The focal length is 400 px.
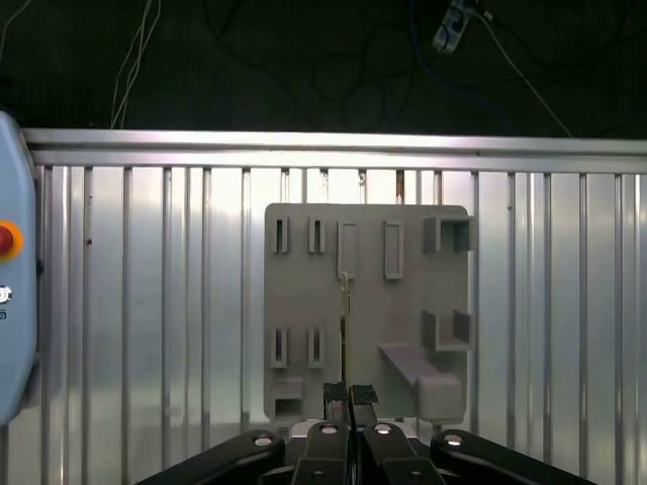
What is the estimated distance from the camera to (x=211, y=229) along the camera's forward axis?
40.8cm

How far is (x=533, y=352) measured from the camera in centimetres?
42.0

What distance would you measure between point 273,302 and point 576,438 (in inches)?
13.85

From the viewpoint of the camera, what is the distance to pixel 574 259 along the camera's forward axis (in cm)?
42.4

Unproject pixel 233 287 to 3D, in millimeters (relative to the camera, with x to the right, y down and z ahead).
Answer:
(-90, 40, 408)

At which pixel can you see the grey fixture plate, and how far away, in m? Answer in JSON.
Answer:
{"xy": [303, 293], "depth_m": 0.403}

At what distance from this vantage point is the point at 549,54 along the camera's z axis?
1.28 meters

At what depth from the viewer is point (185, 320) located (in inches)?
15.94

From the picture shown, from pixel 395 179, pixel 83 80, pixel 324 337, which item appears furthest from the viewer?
pixel 83 80

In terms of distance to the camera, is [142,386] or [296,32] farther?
[296,32]

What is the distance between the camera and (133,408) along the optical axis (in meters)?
0.40

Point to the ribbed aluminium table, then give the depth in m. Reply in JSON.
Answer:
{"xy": [153, 302], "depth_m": 0.403}

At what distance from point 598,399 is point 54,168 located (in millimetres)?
616

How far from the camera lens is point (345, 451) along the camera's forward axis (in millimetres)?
102

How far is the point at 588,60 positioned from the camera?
128.9 centimetres

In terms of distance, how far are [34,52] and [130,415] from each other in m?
1.31

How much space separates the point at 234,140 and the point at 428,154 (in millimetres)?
202

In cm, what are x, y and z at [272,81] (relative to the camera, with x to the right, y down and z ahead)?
(-15.3, -51.8, 123.7)

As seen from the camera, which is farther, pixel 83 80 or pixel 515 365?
pixel 83 80
